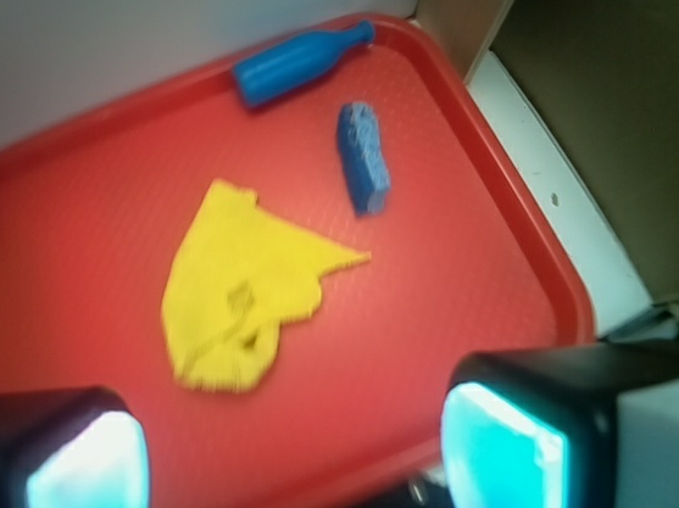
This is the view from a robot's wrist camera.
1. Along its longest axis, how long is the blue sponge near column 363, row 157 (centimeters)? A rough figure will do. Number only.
8
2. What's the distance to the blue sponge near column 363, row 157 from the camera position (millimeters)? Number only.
257
